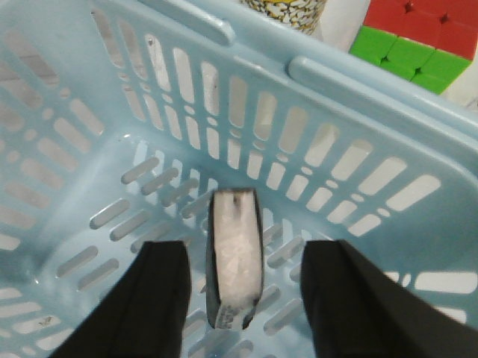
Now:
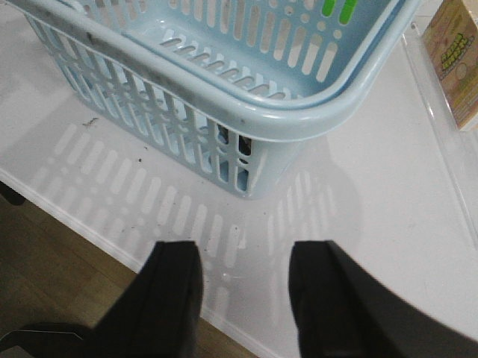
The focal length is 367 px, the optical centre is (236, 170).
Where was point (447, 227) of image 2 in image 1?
out of view
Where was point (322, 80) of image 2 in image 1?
[356, 233]
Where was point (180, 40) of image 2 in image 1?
[157, 160]
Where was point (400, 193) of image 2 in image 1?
out of view
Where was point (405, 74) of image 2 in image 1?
hidden
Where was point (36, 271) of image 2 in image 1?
hidden
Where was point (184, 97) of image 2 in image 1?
out of view
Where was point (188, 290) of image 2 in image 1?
on the gripper
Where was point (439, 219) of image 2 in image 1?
out of view
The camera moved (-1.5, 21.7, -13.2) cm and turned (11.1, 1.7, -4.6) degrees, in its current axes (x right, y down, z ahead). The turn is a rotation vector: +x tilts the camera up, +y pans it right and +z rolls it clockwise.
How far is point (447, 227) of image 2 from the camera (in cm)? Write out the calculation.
Match in image 1: out of view, so can't triangulate
Estimated depth ~ 37.7 cm
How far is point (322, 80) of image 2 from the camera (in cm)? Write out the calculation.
Match in image 1: (356, 233)
Lens distortion: small
Without the rotation = (356, 233) rotated by (-11.1, -1.7, 4.6) degrees = (342, 318)
Shift in y = 318 - 80 = 238 px
Pixels from centre = 318 - 170 = 148 px
Depth = (focal length * move down - pixels from centre * move ahead) / shift = (367 * 21.7 - 148 * (-13.2)) / 238 = (7963.9 - (-1953.6)) / 238 = 9917.5 / 238 = 41.7 cm
